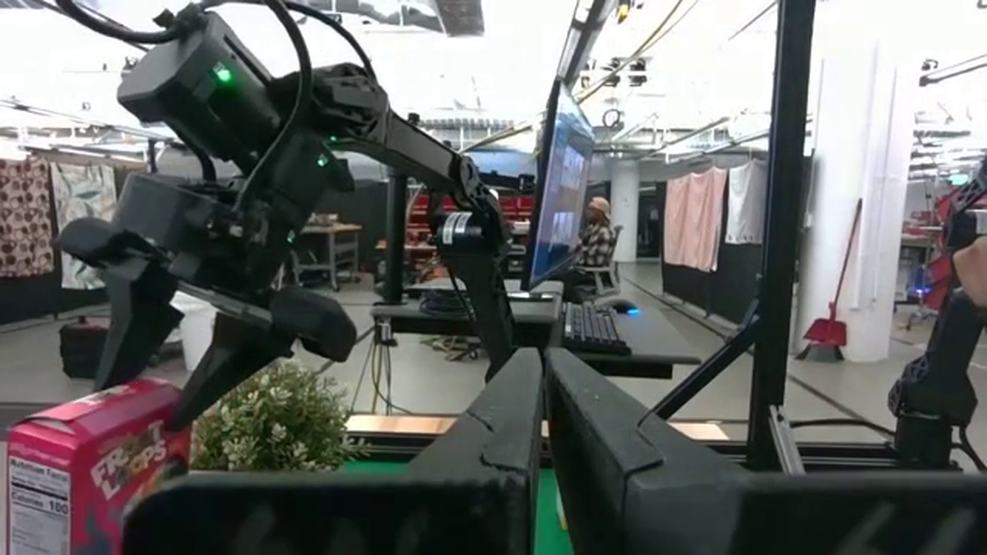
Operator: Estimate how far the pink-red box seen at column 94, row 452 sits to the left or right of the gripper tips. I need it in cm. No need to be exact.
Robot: 21 cm to the left
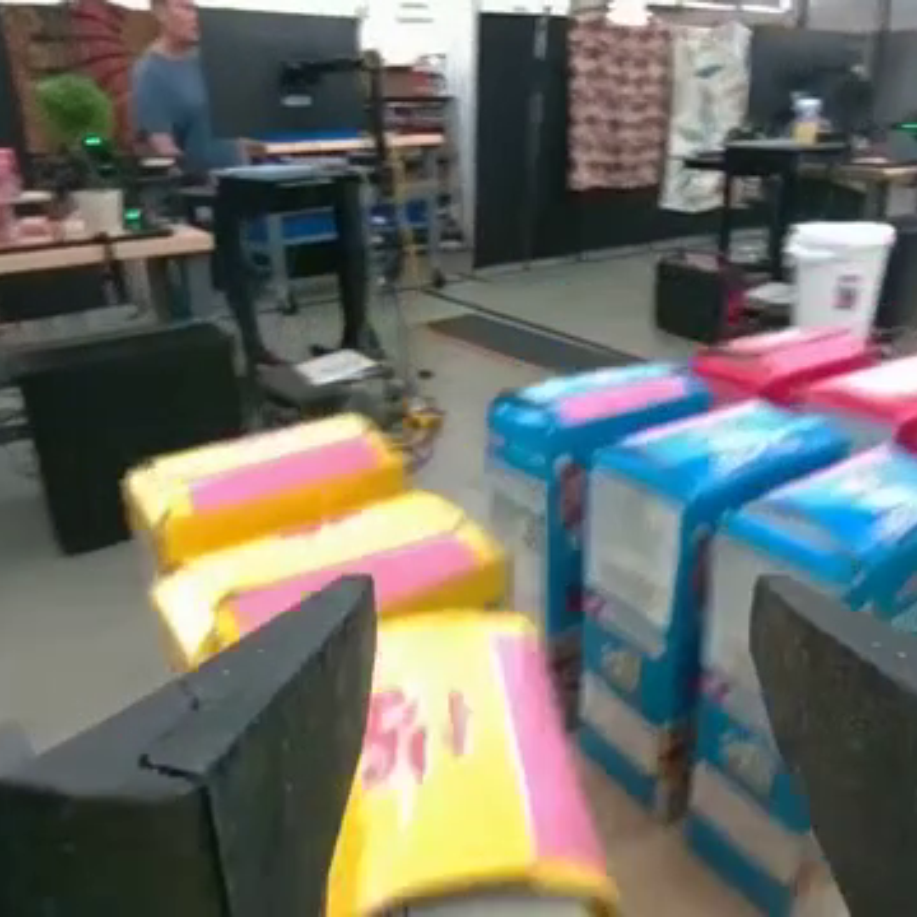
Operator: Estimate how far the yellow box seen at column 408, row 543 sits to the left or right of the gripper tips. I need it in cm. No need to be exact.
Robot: 3 cm to the left
